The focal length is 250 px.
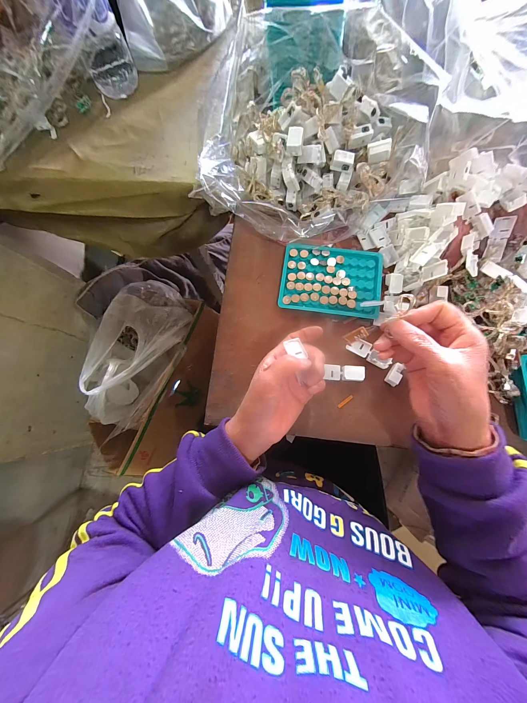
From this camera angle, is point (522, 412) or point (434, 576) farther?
point (522, 412)

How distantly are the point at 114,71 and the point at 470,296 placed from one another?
0.574 meters

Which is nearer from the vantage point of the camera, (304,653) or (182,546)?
(304,653)

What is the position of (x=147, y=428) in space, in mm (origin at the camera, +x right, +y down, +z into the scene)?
(-253, 167, 548)

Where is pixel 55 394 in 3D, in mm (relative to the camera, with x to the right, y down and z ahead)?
(-531, 109, 642)

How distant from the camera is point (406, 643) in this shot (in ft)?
0.555

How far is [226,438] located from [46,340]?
608 mm

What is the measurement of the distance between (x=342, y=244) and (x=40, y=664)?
1.460 ft

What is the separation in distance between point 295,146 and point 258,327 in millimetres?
218

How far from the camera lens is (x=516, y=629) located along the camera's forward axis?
0.205 metres

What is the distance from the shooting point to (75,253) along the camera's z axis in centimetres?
93.1

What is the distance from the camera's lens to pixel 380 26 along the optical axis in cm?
30.5

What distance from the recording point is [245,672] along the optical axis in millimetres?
140

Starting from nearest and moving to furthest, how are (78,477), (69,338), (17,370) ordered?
(17,370) → (69,338) → (78,477)

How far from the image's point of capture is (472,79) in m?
0.250

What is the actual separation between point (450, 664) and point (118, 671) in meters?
0.203

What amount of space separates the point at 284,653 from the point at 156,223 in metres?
0.527

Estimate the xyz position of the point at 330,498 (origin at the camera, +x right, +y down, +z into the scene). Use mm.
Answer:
(72, 158, 270)

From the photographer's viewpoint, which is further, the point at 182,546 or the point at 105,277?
the point at 105,277

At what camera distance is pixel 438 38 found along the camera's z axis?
22.6 cm

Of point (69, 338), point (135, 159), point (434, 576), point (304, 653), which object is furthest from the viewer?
point (69, 338)

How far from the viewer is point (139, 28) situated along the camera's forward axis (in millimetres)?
357

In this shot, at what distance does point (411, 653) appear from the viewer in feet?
0.538
